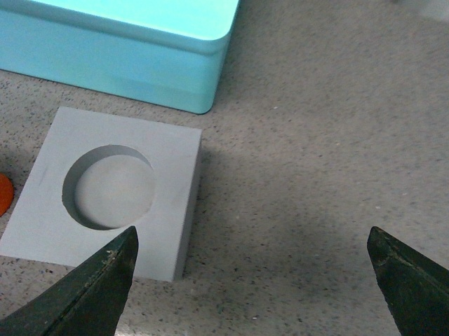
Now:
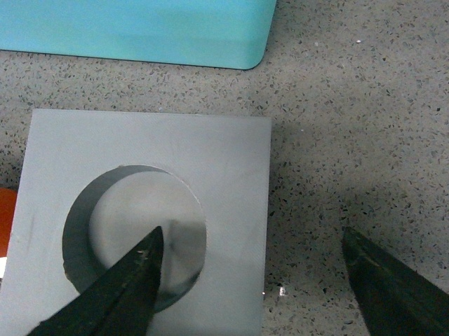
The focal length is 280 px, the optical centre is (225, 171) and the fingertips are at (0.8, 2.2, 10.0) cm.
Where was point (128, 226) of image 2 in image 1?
[103, 187]
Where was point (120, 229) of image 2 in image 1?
[98, 188]
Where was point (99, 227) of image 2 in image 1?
[85, 185]
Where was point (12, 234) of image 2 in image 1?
[30, 176]
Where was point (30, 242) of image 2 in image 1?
[41, 182]
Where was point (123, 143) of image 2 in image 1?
[113, 132]
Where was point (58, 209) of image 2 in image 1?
[64, 165]
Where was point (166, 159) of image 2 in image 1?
[139, 144]
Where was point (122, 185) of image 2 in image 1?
[105, 161]
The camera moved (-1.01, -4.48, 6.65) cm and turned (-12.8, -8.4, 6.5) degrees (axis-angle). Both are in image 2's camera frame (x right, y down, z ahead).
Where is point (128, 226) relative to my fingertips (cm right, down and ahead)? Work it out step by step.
Same point in image 1: (103, 187)
Lens distortion: small
With the camera's turn undone = (103, 187) rotated by (12.8, 8.4, -6.5) degrees = (148, 136)
Disparity in y = 136 − 226 = -90 px
Pixels from centre = 136 − 171 = -35 px
Depth = (focal length × move down − pixels from centre × move ahead) / disparity = (280 × (-4.48) − (-35) × 6.65) / (-90) = (-1254.4 − (-232.75)) / (-90) = -1021.65 / (-90) = 11.4 cm
Right of the camera = (x − centre x) × depth / focal length = (128 − 225) × 11.4 / 280 = -3.9 cm
Down from the camera = (y − centre y) × depth / focal length = (226 − 171) × 11.4 / 280 = 2.2 cm
Offset = (right, down, depth) − fingertips = (-3.9, 2.2, 11.4) − (0.8, 2.2, 10.0) = (-4.7, 0.0, 1.4) cm
Would the fingertips close on that exact spot? maybe
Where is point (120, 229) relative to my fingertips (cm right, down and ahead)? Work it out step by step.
Same point in image 1: (98, 188)
Lens distortion: small
With the camera's turn undone = (98, 188) rotated by (12.8, 8.4, -6.5) degrees = (143, 137)
Disparity in y = 137 − 229 = -92 px
Pixels from centre = 137 − 171 = -34 px
Depth = (focal length × move down − pixels from centre × move ahead) / disparity = (280 × (-4.48) − (-34) × 6.65) / (-92) = (-1254.4 − (-226.1)) / (-92) = -1028.3 / (-92) = 11.2 cm
Right of the camera = (x − centre x) × depth / focal length = (120 − 225) × 11.2 / 280 = -4.2 cm
Down from the camera = (y − centre y) × depth / focal length = (229 − 171) × 11.2 / 280 = 2.3 cm
Offset = (right, down, depth) − fingertips = (-4.2, 2.3, 11.2) − (0.8, 2.2, 10.0) = (-5.0, 0.1, 1.2) cm
Would the fingertips close on that exact spot? maybe
